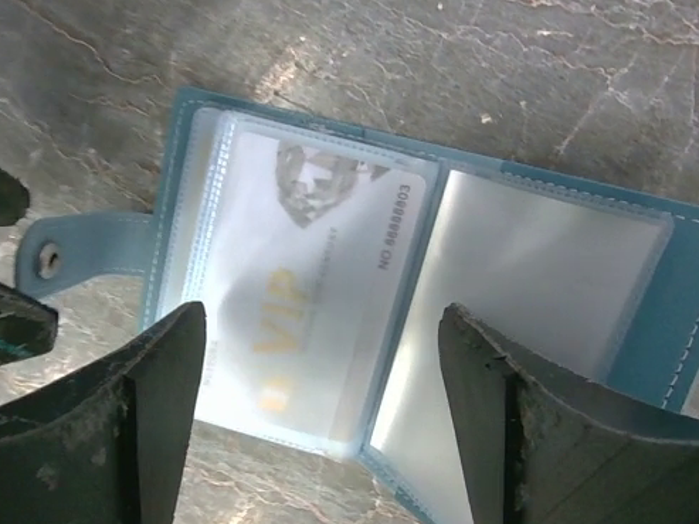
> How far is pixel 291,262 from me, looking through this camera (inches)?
Around 6.3 in
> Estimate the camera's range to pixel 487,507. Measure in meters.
Around 0.111 m
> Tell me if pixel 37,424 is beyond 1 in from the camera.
Yes
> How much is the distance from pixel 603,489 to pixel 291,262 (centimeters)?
Around 10.8 cm
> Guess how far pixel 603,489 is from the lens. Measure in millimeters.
Around 65 mm
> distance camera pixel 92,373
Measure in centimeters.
Around 9.5 cm
